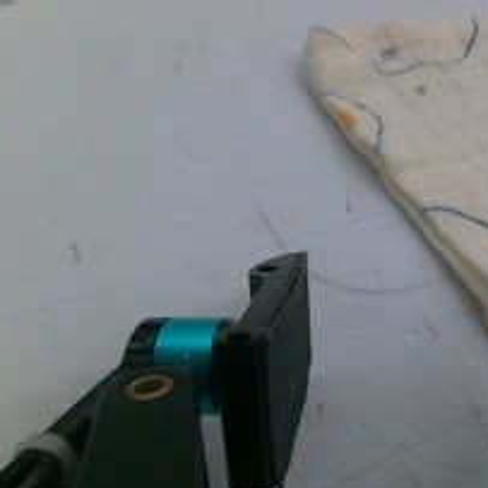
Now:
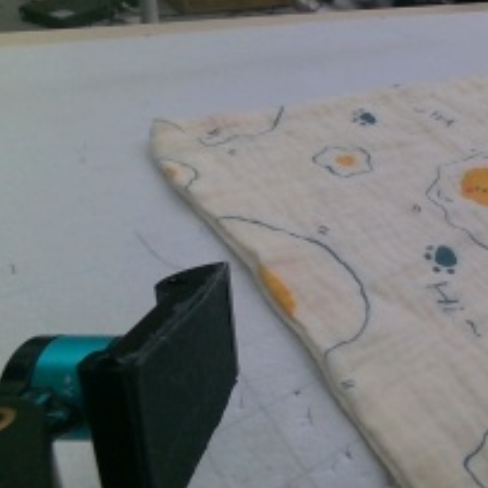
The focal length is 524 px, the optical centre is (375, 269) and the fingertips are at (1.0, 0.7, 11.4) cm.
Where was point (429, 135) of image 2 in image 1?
out of view
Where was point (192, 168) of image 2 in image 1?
[373, 114]
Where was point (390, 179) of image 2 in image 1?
out of view
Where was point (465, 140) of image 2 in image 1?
out of view
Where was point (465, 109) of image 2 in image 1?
out of view
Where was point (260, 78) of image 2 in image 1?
out of view
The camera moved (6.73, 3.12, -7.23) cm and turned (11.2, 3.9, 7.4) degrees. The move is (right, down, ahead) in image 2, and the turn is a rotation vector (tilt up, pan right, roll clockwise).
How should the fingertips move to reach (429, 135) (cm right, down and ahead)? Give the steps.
Same point in image 1: out of view, so can't triangulate
Estimated depth ≈ 30.8 cm
Right of the camera = (x − centre x) × depth ÷ focal length = (429 − 375) × 30.8 ÷ 524 = 3.2 cm
Down from the camera = (y − centre y) × depth ÷ focal length = (135 − 269) × 30.8 ÷ 524 = -7.9 cm
Offset = (right, down, depth) − fingertips = (3.2, -7.9, 30.8) − (1.0, 0.7, 11.4) = (2.2, -8.6, 19.4) cm
Between the fingers? no
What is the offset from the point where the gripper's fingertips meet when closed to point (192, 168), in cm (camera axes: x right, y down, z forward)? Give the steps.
Same point in image 1: (373, 114)
Lens distortion: small
With the camera's turn undone = (373, 114) rotated by (-11.2, -3.9, -7.4) degrees = (325, 224)
Parallax in x = 325 − 192 = 133 px
Pixels from centre = 325 − 375 = -50 px
Depth = (focal length × move right − pixels from centre × move ahead) ÷ parallax = (524 × 6.73 − (-50) × (-7.23)) ÷ 133 = (3526.52 − 361.5) ÷ 133 = 3165.02 ÷ 133 = 23.8 cm
Right of the camera = (x − centre x) × depth ÷ focal length = (192 − 375) × 23.8 ÷ 524 = -8.3 cm
Down from the camera = (y − centre y) × depth ÷ focal length = (168 − 269) × 23.8 ÷ 524 = -4.6 cm
Offset = (right, down, depth) − fingertips = (-8.3, -4.6, 23.8) − (1.0, 0.7, 11.4) = (-9.3, -5.3, 12.4) cm
Between the fingers? no
